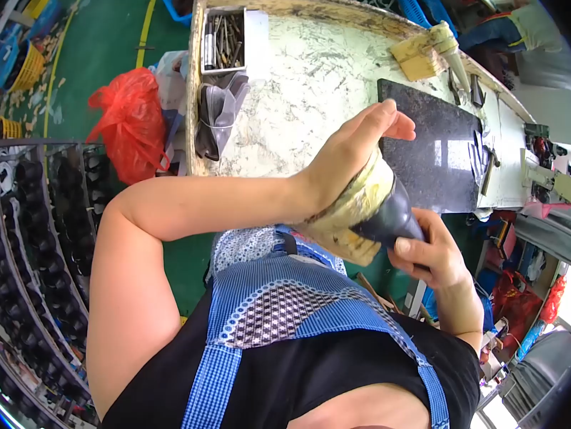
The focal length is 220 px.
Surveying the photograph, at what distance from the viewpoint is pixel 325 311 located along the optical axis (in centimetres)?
20.4

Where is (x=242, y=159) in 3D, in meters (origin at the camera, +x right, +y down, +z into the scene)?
(-0.094, -0.120, 0.469)

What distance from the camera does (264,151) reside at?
472mm

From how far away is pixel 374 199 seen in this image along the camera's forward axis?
0.17 m

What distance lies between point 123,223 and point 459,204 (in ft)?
2.78

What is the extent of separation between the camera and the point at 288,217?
0.20 meters

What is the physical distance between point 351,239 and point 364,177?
0.10 metres

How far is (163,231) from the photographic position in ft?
0.64

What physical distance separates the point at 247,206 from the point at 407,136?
7.36 inches

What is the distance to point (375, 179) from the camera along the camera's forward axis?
0.546 feet

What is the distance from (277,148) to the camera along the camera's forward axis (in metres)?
0.47

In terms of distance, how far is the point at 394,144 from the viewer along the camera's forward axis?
0.49 metres

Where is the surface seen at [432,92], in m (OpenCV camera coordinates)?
(0.448, -0.361, 0.483)

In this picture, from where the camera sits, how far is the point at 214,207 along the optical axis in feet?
0.64

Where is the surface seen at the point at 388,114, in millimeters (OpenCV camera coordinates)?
(84, -79, 152)
